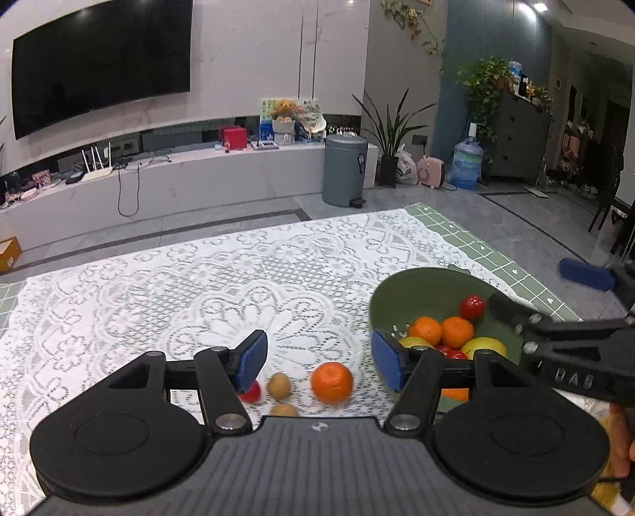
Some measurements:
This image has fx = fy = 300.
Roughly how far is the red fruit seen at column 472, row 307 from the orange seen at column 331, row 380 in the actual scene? 197 millimetres
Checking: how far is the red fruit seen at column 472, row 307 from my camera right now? 329 millimetres
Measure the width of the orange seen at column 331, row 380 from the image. 42 millimetres
